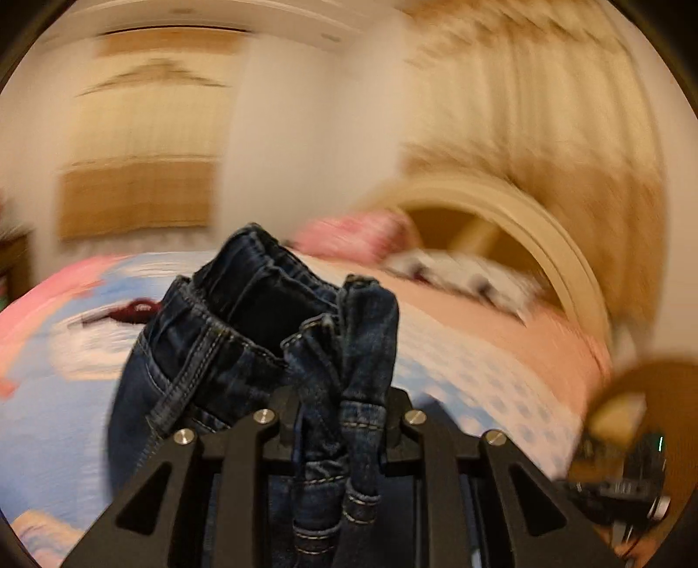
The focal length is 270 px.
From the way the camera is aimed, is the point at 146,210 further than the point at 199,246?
No

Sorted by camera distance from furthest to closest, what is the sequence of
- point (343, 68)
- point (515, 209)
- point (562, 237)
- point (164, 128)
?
1. point (343, 68)
2. point (164, 128)
3. point (515, 209)
4. point (562, 237)

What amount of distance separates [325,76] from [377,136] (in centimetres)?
114.0

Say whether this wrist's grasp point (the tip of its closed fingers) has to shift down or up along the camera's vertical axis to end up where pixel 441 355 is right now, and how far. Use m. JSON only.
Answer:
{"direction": "down", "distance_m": 0.081}

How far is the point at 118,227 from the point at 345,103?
86.11 inches

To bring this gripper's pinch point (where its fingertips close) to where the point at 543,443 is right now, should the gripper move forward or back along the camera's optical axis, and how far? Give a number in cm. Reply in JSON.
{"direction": "forward", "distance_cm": 16.0}

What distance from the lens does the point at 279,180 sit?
2.160m

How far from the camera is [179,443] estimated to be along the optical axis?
6.2 cm

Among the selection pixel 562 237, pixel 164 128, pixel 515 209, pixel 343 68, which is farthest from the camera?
pixel 343 68

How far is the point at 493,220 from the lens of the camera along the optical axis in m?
1.041

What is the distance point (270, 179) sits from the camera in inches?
83.21

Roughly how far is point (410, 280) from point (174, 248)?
6.152 feet

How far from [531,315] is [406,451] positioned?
0.950 m

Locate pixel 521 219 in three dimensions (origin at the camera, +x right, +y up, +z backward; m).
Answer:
(0.805, 0.352, -0.953)

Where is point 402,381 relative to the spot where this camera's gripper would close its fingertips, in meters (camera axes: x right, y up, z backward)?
(0.100, -0.098, -0.276)

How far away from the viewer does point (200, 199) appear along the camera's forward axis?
181.3 cm

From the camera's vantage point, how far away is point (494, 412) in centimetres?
34.4

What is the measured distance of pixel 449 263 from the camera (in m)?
0.922

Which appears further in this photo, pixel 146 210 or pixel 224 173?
pixel 224 173

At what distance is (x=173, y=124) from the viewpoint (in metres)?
1.452

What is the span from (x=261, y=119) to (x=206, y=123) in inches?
19.61

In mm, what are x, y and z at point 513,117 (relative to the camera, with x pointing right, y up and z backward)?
(878, 918, -908)

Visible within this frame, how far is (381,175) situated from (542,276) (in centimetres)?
124.7

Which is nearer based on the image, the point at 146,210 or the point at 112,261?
the point at 112,261

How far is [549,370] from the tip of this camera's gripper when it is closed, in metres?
0.630

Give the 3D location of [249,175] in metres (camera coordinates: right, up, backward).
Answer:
(-0.778, 1.038, -2.003)

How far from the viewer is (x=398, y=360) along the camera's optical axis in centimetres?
47.5
